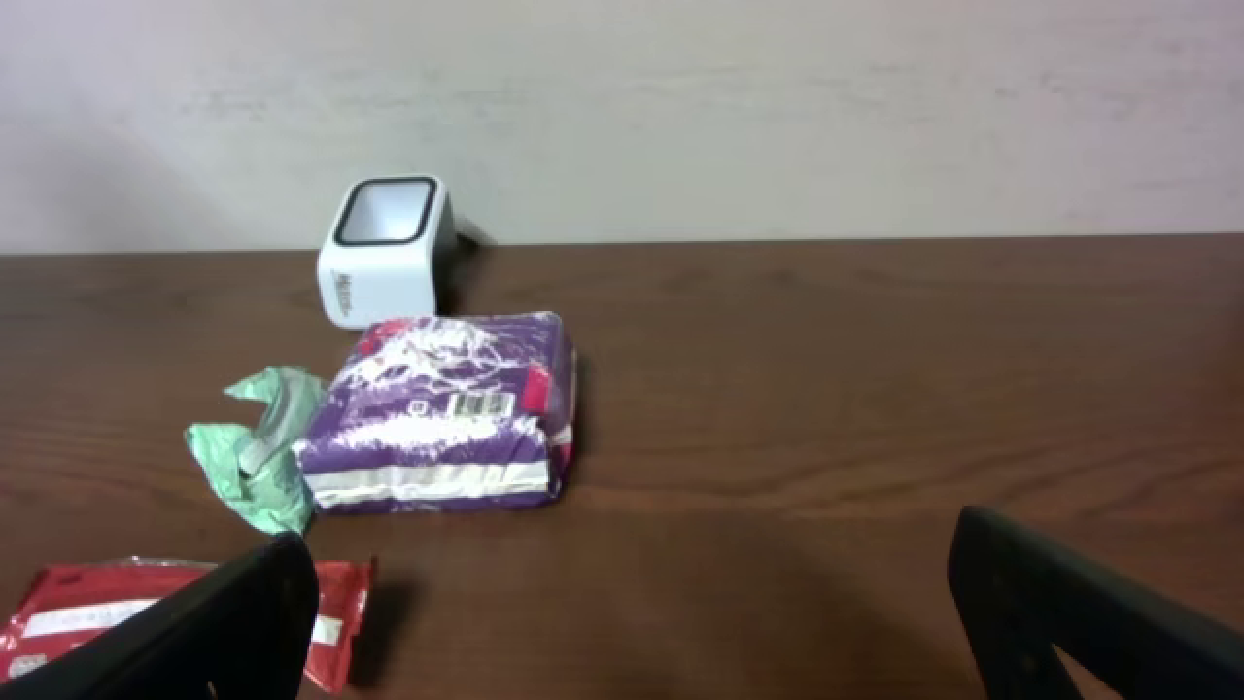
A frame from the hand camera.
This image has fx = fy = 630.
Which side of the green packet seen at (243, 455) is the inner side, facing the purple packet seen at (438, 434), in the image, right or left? Right
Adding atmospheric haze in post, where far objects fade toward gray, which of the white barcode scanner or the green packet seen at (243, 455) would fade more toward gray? The white barcode scanner
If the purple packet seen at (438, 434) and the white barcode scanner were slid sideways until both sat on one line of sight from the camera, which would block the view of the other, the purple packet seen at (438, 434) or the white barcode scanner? The purple packet
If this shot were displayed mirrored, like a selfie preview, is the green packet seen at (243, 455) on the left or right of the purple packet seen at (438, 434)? Right
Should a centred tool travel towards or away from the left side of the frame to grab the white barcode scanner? Towards
